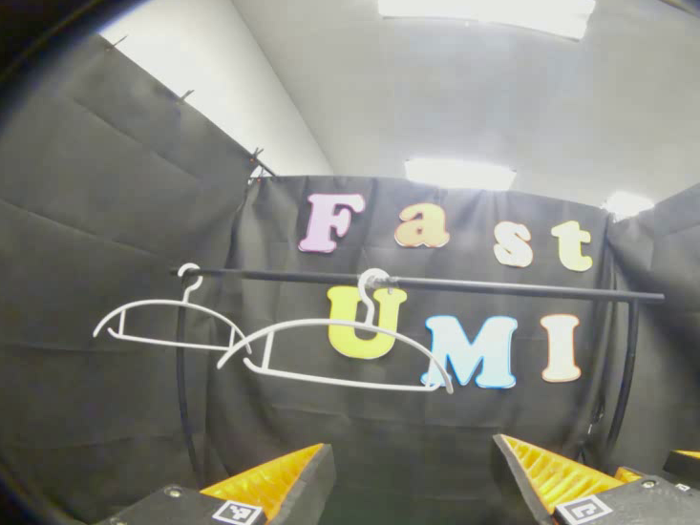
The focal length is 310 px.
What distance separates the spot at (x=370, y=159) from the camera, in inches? 109.5
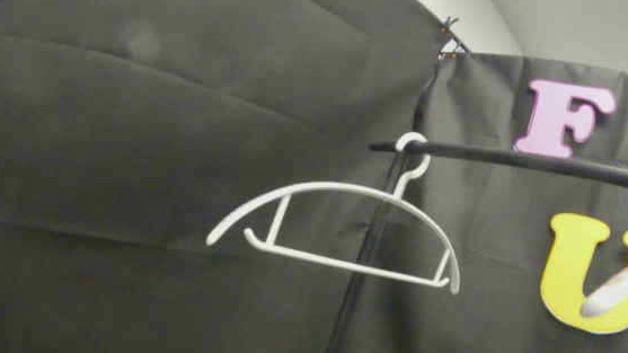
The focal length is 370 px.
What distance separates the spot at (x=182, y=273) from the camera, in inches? 29.8
